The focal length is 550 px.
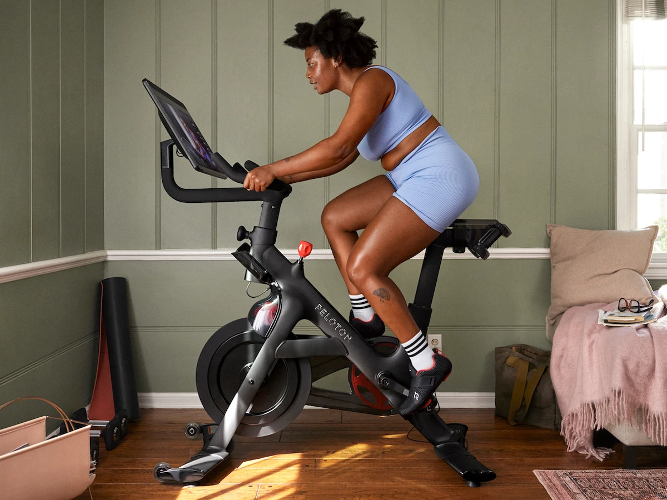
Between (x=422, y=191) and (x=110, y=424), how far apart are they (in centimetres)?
156

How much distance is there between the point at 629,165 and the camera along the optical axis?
2.90 meters

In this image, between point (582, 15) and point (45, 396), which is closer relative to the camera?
point (45, 396)

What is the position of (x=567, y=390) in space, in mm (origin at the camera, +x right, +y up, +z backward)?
(950, -573, -2228)

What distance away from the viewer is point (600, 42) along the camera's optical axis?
2.84 meters

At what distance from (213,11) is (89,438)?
6.98 feet

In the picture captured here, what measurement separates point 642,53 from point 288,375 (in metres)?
2.48

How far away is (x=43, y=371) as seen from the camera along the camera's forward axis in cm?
221

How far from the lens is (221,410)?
2107 mm

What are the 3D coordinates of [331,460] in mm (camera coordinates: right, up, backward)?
(-7, -813, -2107)

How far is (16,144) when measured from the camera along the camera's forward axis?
1998 millimetres

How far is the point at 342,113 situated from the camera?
280 centimetres

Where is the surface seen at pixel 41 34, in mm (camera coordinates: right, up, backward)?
(-1172, 864, -2187)

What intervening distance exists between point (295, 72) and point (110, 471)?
2.00 metres

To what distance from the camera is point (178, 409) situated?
9.11 feet

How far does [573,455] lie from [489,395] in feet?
2.19

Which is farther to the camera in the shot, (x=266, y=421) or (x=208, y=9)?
(x=208, y=9)

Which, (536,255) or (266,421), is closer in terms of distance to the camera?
(266,421)

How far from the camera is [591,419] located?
2073mm

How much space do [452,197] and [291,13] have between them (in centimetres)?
149

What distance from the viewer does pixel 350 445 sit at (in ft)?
7.40
